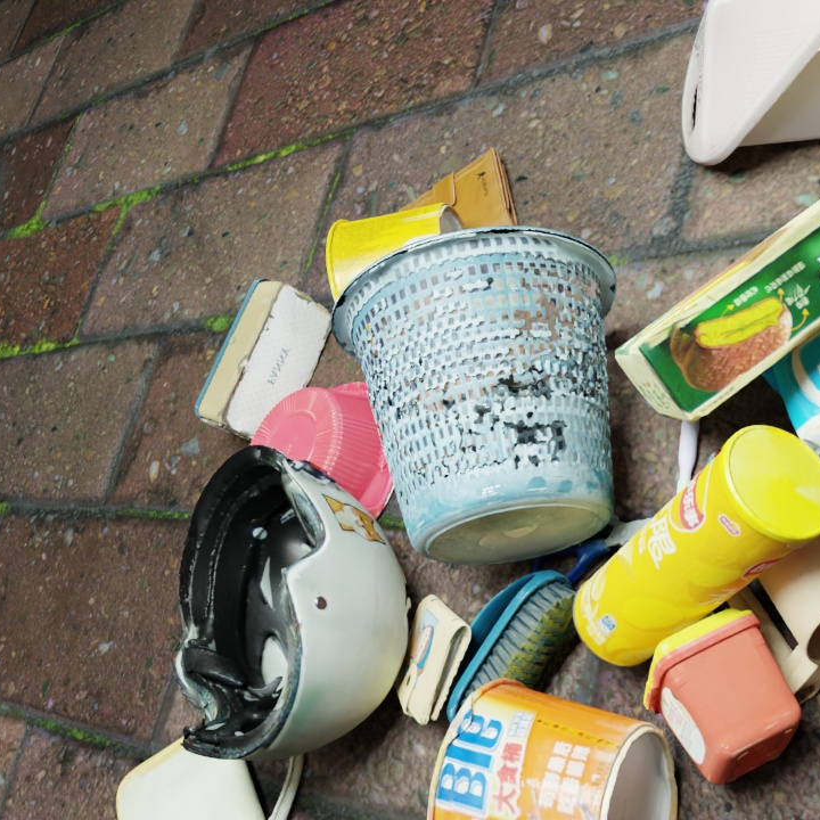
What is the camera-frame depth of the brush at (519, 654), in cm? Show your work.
Opposite edges: (562, 574), (450, 721)
True span across the view ~ 14.1 cm
Span in pixels = sqrt((562 - 450)**2 + (721 - 574)**2) = 185 px
Focal length ~ 1050 px
Distance = focal length * true span / span in pixels = 1050 * 14.1 / 185 = 80.0 cm
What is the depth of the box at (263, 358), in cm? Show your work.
Opposite edges: (302, 292), (234, 434)
True span across the view ~ 16.9 cm
Span in pixels = sqrt((302 - 234)**2 + (434 - 292)**2) = 157 px
Distance = focal length * true span / span in pixels = 1050 * 16.9 / 157 = 113.0 cm
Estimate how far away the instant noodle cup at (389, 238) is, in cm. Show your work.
Opposite edges: (329, 288), (451, 206)
True span across the view ~ 13.9 cm
Span in pixels = sqrt((451 - 329)**2 + (288 - 206)**2) = 147 px
Distance = focal length * true span / span in pixels = 1050 * 13.9 / 147 = 99.3 cm
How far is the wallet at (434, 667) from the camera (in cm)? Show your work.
Opposite edges: (450, 608), (407, 715)
True span across the view ~ 9.1 cm
Span in pixels = sqrt((450 - 407)**2 + (715 - 608)**2) = 115 px
Distance = focal length * true span / span in pixels = 1050 * 9.1 / 115 = 83.1 cm
